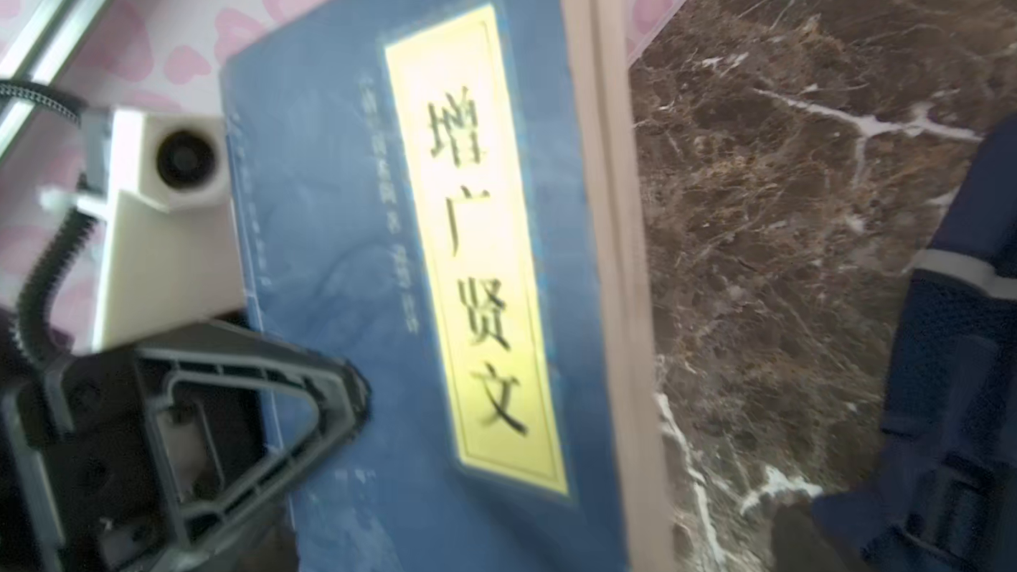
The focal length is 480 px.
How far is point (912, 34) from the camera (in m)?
0.331
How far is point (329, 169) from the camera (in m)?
0.122
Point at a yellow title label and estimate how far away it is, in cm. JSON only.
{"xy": [447, 69], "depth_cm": 9.4}
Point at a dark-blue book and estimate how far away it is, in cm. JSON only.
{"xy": [428, 115], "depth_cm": 9.9}
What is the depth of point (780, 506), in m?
0.256
